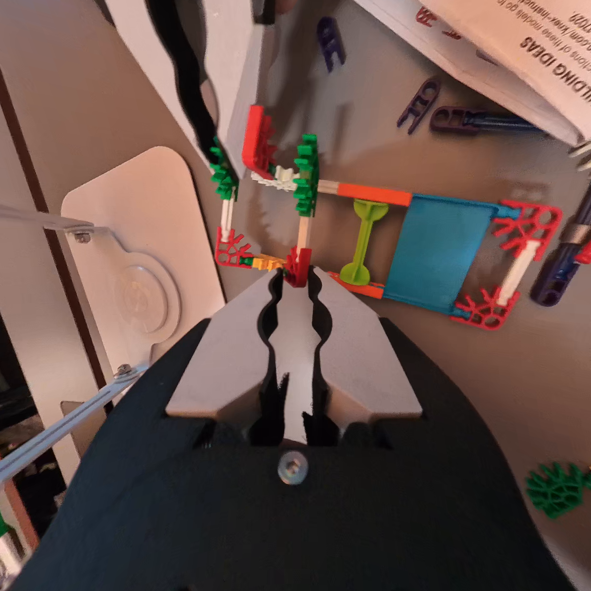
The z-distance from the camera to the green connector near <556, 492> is 143 millimeters.
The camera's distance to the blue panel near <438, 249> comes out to 136 millimeters.
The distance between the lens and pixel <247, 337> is 86 millimeters.
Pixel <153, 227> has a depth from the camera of 211 millimeters.
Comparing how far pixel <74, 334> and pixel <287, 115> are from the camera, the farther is pixel <74, 334>.
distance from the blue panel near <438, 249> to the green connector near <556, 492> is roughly 157 millimeters
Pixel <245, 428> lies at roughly 73 millimeters from the camera.
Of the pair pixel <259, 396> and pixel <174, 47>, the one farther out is pixel <174, 47>.
